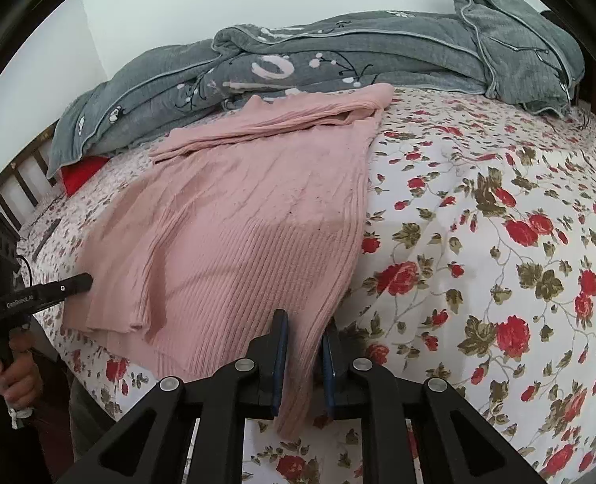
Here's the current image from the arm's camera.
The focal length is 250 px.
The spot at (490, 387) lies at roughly 2.8 in from the camera.
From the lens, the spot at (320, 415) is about 3.8 in away.
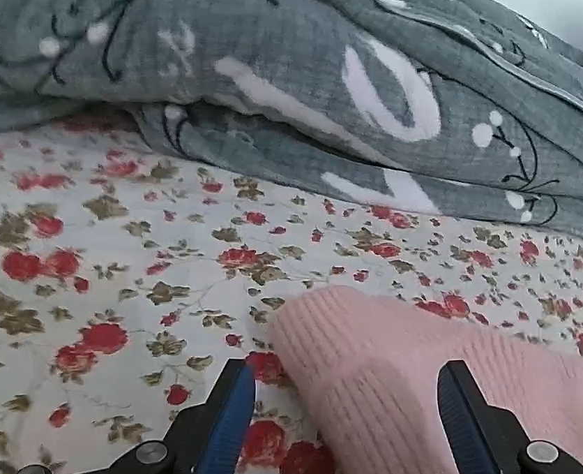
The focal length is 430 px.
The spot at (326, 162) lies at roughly 12.4 in from the camera.
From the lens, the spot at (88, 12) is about 9.2 in away.
